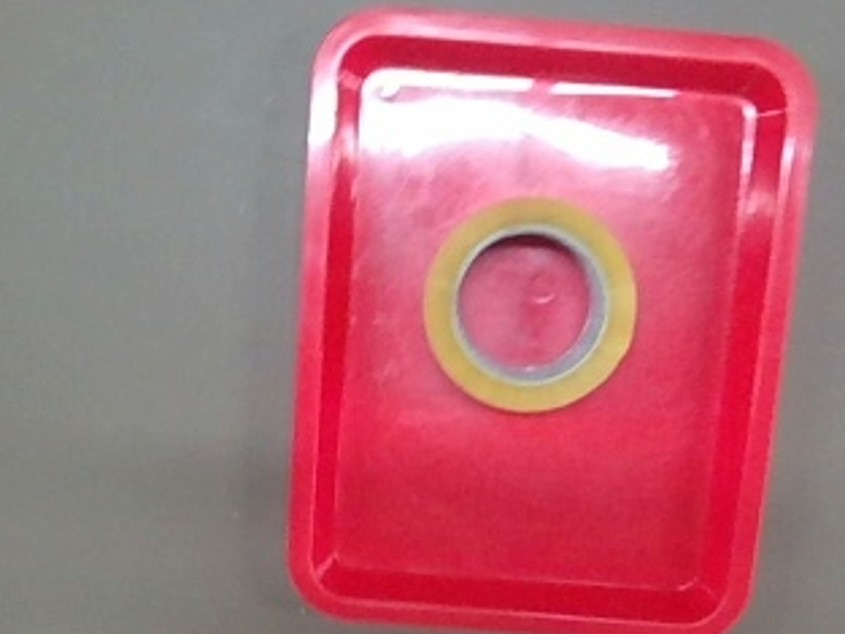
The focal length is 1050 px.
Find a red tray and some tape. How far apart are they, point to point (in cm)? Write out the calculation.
Red tray: pixel (624, 165), depth ≈ 57.6 cm
Tape: pixel (538, 389), depth ≈ 59.0 cm
Difference across the image ≈ 13.1 cm
Depth difference = 59.0 − 57.6 = 1.4 cm
Distance = √(difference across the image² + depth difference²) = √(13.1² + 1.4²) = 13.2 cm
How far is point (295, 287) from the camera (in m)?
0.595
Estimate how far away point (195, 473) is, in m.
0.616
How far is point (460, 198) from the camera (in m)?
0.581
